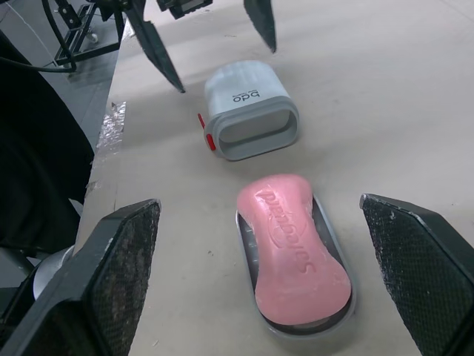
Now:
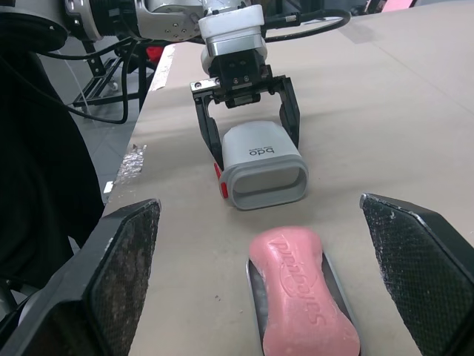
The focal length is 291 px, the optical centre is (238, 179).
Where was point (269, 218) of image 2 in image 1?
[258, 167]
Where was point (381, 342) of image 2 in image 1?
[373, 280]
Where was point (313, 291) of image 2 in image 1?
[302, 240]
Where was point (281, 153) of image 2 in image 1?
[267, 96]
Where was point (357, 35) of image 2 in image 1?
out of view
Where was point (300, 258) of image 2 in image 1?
[288, 208]
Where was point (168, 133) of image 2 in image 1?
[148, 86]
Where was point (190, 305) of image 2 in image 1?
[184, 262]
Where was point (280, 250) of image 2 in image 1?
[267, 201]
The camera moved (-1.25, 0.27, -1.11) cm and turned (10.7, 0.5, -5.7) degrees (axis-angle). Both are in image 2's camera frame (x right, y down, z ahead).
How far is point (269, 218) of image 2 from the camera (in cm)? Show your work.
Match in image 1: (258, 167)
Lens distortion: small
Corrected for the turn = (258, 167) rotated by (-10.7, -0.5, 5.7) degrees = (254, 224)
Parallax in x = 254 − 269 = -15 px
Pixels from centre = 254 − 238 = 16 px
Depth = (focal length × move right − pixels from centre × move ahead) ÷ parallax = (291 × (-1.25) − 16 × (-1.11)) ÷ (-15) = (-363.75 − (-17.76)) ÷ (-15) = -345.99 ÷ (-15) = 23.1 cm
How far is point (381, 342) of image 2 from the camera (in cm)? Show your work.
Match in image 1: (373, 280)
Lens distortion: small
Corrected for the turn = (373, 280) rotated by (-10.7, -0.5, 5.7) degrees = (368, 360)
Parallax in y = 360 − 342 = 18 px
Pixels from centre = 360 − 179 = 181 px
Depth = (focal length × move down − pixels from centre × move ahead) ÷ parallax = (291 × 0.27 − 181 × (-1.11)) ÷ 18 = (78.57 − (-200.91)) ÷ 18 = 279.48 ÷ 18 = 15.5 cm
